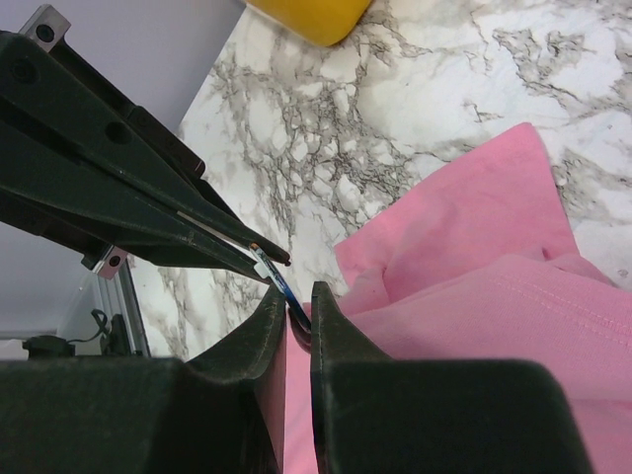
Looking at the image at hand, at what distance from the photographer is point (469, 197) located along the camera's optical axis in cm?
27.9

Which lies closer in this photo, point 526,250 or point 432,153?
point 526,250

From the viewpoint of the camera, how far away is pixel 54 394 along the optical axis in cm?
3.2

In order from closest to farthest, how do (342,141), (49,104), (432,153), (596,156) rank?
(49,104), (596,156), (432,153), (342,141)

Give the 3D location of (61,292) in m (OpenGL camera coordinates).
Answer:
(-0.529, -0.110, -0.789)

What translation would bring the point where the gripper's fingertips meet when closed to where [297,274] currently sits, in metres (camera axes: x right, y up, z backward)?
(-0.014, -0.015, -0.232)

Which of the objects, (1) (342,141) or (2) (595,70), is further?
(1) (342,141)

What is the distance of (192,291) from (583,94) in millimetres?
453

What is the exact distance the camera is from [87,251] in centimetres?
19.0

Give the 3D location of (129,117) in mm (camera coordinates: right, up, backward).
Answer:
(-85, 55, -174)

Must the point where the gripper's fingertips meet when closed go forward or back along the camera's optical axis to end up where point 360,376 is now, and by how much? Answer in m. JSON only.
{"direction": "back", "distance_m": 0.116}

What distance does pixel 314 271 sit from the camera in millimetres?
367

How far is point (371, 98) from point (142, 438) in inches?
14.61

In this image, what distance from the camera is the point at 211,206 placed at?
15.5 centimetres

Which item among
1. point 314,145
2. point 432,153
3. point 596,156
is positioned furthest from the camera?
point 314,145

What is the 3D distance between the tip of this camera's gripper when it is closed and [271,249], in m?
0.023

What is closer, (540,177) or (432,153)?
(540,177)

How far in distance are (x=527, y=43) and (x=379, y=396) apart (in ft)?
1.060

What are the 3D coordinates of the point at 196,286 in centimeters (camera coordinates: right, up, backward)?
(-15.8, -6.2, -50.0)

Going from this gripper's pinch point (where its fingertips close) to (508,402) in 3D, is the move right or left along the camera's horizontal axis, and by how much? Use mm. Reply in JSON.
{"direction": "right", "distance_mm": 21}

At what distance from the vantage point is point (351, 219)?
1.148 feet

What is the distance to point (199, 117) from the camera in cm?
59.4

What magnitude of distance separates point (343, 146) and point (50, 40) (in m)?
0.262

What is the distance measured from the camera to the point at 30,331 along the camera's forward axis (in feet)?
2.645

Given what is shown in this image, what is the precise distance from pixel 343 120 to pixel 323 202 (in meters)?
0.084

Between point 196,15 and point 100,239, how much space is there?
20.29 inches

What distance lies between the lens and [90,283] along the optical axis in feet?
2.479
